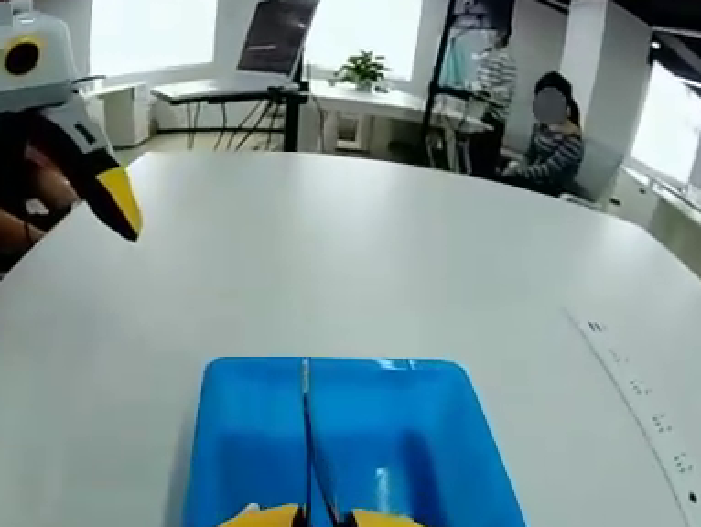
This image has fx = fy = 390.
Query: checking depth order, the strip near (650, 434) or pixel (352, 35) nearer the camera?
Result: The strip near (650, 434) is closer.
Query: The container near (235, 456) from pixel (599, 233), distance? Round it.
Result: Estimated: 74 cm.
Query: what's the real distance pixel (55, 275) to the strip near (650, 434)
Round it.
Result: Best guess: 54 cm.
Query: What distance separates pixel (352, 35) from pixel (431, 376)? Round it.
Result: It's about 440 cm.
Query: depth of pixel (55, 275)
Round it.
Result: Somewhere near 29 cm.
